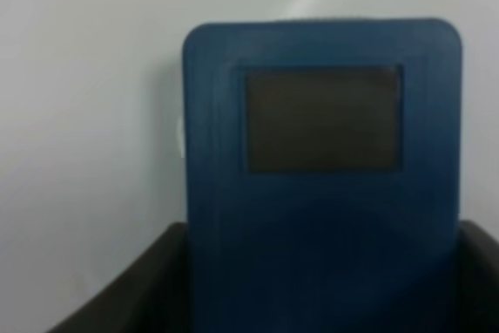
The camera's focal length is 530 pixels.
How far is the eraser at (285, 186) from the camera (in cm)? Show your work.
Real size ≈ 4.9 cm
Opposite edges: (187, 186), (458, 186)
Size in the image = 458 - 187 = 271 px
Depth = focal length * real size / size in the image = 530 * 4.9 / 271 = 9.6 cm
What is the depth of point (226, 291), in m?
0.10
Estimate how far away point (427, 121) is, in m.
0.09
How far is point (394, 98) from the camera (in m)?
0.09
